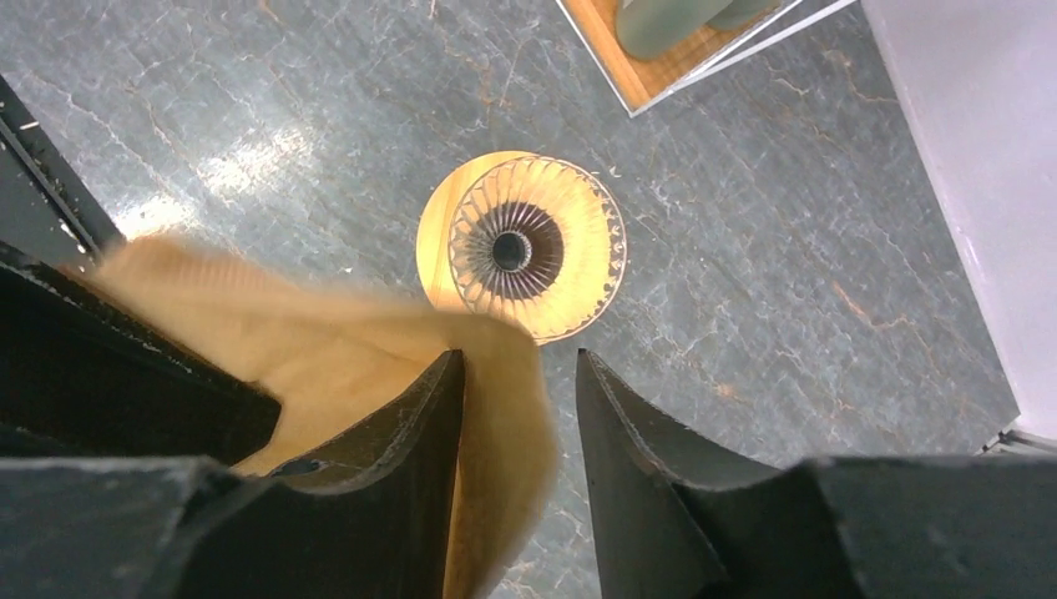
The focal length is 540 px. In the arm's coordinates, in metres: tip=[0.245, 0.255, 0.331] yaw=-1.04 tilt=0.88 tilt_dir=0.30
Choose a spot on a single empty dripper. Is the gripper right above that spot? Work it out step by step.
Single empty dripper: pixel (524, 250)
Where the gripper would land: (423, 307)
Error right in the image: about 0.055 m
Error up in the image: about 0.042 m
Image right, in the arm's axes = (cos(yaw), sin(yaw)) = (cos(-1.04), sin(-1.04)) = (0.506, -0.862)
Image up, in the arm's axes = (-sin(yaw), cos(yaw)) = (0.862, 0.506)
Move = error right * image right + error up * image up = 0.055 * (0.506, -0.862) + 0.042 * (0.862, 0.506) = (0.064, -0.026) m
Goal = tip + move = (0.245, 0.255) + (0.064, -0.026) = (0.309, 0.229) m
Length of the move = sqrt(0.064^2 + (-0.026)^2) = 0.069 m
Lined up (within 0.02 m)? 0.069 >= 0.02, so no
